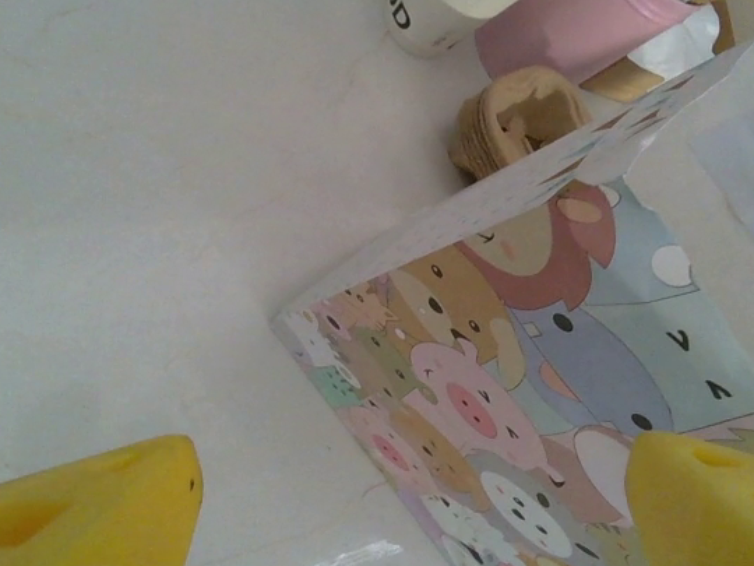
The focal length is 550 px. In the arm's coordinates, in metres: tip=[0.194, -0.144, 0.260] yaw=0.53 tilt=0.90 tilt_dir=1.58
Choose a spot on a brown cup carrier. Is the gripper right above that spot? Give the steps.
Brown cup carrier: pixel (529, 106)
Going straight down, the gripper lands at: (173, 437)
Gap right in the picture ~ 0.228 m
Gap up in the picture ~ 0.245 m
Picture right, in the arm's axes = (cos(yaw), sin(yaw)) = (cos(0.53), sin(0.53)) = (0.863, 0.506)
Picture up, in the arm's axes = (-sin(yaw), cos(yaw)) = (-0.506, 0.863)
Move = gap right * picture right + gap up * picture up = 0.228 * (0.863, 0.506) + 0.245 * (-0.506, 0.863) = (0.073, 0.327) m
Target = tip + move = (0.194, -0.144) + (0.073, 0.327) = (0.267, 0.183) m
Distance to move = sqrt(0.073**2 + 0.327**2) = 0.335 m
Lined up (within 0.02 m)? 0.335 >= 0.02, so no
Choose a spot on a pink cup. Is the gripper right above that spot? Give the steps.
Pink cup: pixel (603, 6)
Going straight down, the gripper lands at: (173, 437)
Gap right in the picture ~ 0.236 m
Gap up in the picture ~ 0.290 m
Picture right, in the arm's axes = (cos(yaw), sin(yaw)) = (cos(0.53), sin(0.53)) = (0.863, 0.506)
Picture up, in the arm's axes = (-sin(yaw), cos(yaw)) = (-0.506, 0.863)
Move = gap right * picture right + gap up * picture up = 0.236 * (0.863, 0.506) + 0.290 * (-0.506, 0.863) = (0.057, 0.370) m
Target = tip + move = (0.194, -0.144) + (0.057, 0.370) = (0.251, 0.226) m
Distance to move = sqrt(0.057**2 + 0.370**2) = 0.374 m
Lined up (within 0.02 m)? 0.374 >= 0.02, so no
